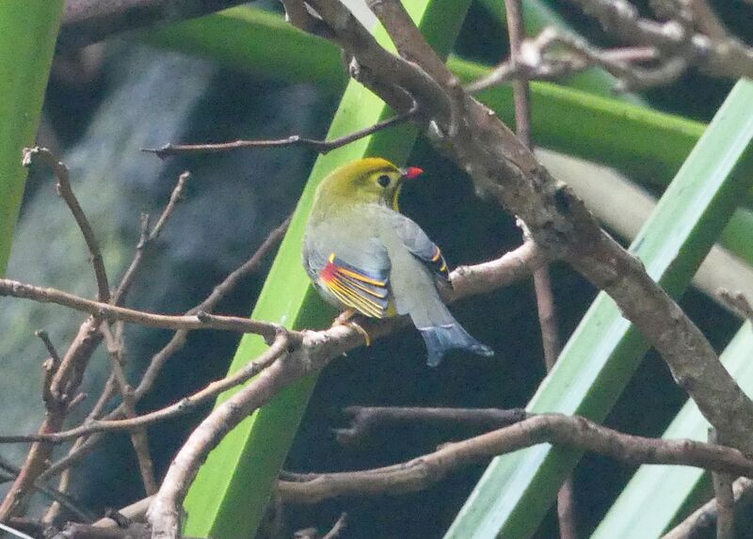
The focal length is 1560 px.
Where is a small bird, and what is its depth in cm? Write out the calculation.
Pixel: (380, 256)
Endpoints: (326, 179), (446, 352)
Size in pixels = √((446 − 326)² + (352 − 179)²) = 211 px
Real size ≈ 11.8 cm
Distance from the camera = focal length × real size / size in pixels = 1560 × 11.8 / 211 = 87.2 cm
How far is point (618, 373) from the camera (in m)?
0.735
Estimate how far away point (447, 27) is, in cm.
74.8
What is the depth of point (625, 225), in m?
1.034
